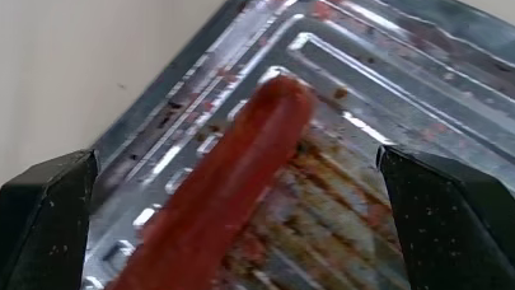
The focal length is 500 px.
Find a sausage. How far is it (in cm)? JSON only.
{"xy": [187, 232], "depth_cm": 13.3}
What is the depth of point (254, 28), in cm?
16.1
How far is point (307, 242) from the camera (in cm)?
13.1
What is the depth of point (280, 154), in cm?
13.8
